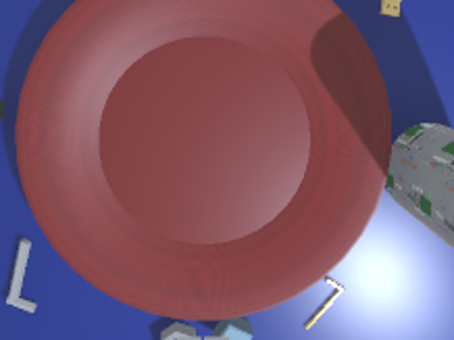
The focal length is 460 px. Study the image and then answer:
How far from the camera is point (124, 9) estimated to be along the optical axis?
0.26 meters

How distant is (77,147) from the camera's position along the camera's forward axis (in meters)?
0.28

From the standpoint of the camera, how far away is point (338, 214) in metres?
0.30

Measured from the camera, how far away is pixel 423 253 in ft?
1.08

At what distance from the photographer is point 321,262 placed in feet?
1.00

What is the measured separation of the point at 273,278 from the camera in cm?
30.8

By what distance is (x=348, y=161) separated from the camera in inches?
11.61

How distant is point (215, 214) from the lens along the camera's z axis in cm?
30.7

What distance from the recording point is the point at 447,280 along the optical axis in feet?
1.11
